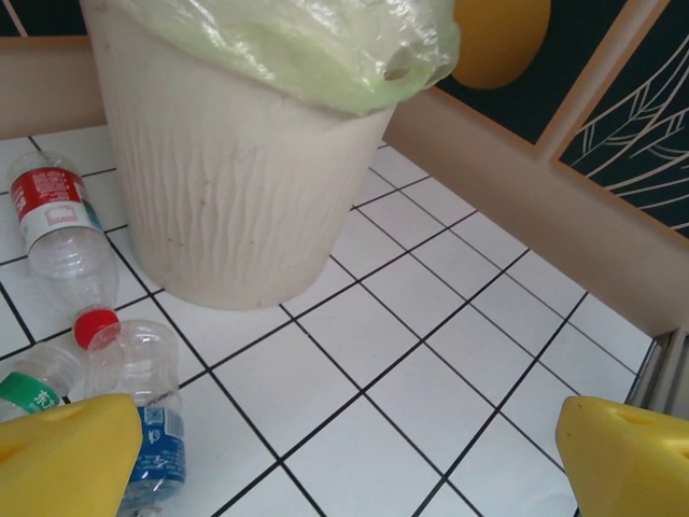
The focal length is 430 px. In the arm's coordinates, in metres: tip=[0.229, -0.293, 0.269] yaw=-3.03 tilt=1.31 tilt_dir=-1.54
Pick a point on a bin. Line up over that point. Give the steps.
Bin: pixel (226, 205)
Spot straight below the gripper: below the image
Gap right in the image ≈ -0.059 m
Gap up in the image ≈ 0.218 m
Image right, in the arm's axes = (cos(yaw), sin(yaw)) = (cos(-3.03), sin(-3.03)) = (-0.994, -0.111)
Image up, in the arm's axes = (-sin(yaw), cos(yaw)) = (0.111, -0.994)
Move = gap right * image right + gap up * image up = -0.059 * (-0.994, -0.111) + 0.218 * (0.111, -0.994) = (0.083, -0.210) m
New position = tip + move = (0.229, -0.293) + (0.083, -0.210) = (0.312, -0.503) m
Distance to move = sqrt(0.083^2 + (-0.210)^2) = 0.226 m
Lined up before moving (within 0.02 m)? 0.226 >= 0.02, so no
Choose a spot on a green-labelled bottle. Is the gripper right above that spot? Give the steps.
Green-labelled bottle: pixel (32, 393)
Spot straight below the gripper: below the image
Gap right in the image ≈ -0.154 m
Gap up in the image ≈ 0.101 m
Image right, in the arm's axes = (cos(yaw), sin(yaw)) = (cos(-3.03), sin(-3.03)) = (-0.994, -0.111)
Image up, in the arm's axes = (-sin(yaw), cos(yaw)) = (0.111, -0.994)
Move = gap right * image right + gap up * image up = -0.154 * (-0.994, -0.111) + 0.101 * (0.111, -0.994) = (0.164, -0.083) m
New position = tip + move = (0.229, -0.293) + (0.164, -0.083) = (0.393, -0.376) m
Distance to move = sqrt(0.164^2 + (-0.083)^2) = 0.184 m
Lined up (within 0.02 m)? 0.184 >= 0.02, so no
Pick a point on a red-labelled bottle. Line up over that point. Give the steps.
Red-labelled bottle: pixel (54, 215)
Spot straight below the gripper: below the image
Gap right in the image ≈ -0.207 m
Gap up in the image ≈ 0.251 m
Image right, in the arm's axes = (cos(yaw), sin(yaw)) = (cos(-3.03), sin(-3.03)) = (-0.994, -0.111)
Image up, in the arm's axes = (-sin(yaw), cos(yaw)) = (0.111, -0.994)
Move = gap right * image right + gap up * image up = -0.207 * (-0.994, -0.111) + 0.251 * (0.111, -0.994) = (0.234, -0.227) m
New position = tip + move = (0.229, -0.293) + (0.234, -0.227) = (0.463, -0.520) m
Distance to move = sqrt(0.234^2 + (-0.227)^2) = 0.326 m
Lined up before moving (within 0.02 m)? 0.326 >= 0.02, so no
